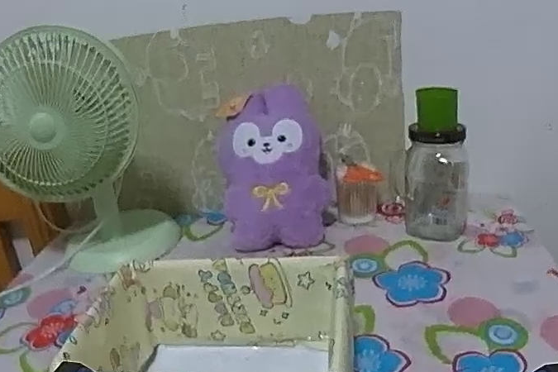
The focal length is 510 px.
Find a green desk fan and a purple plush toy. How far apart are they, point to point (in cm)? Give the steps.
Green desk fan: at (51, 94), depth ≈ 49.4 cm
Purple plush toy: at (276, 195), depth ≈ 62.7 cm
Difference across the image ≈ 26.4 cm
Depth difference = 62.7 - 49.4 = 13.3 cm
Distance = √(difference across the image² + depth difference²) = √(26.4² + 13.3²) = 29.6 cm
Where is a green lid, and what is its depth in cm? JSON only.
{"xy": [437, 102], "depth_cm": 57.2}
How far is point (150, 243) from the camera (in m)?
0.662
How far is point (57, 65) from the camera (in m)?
0.488
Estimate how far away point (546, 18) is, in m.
0.637
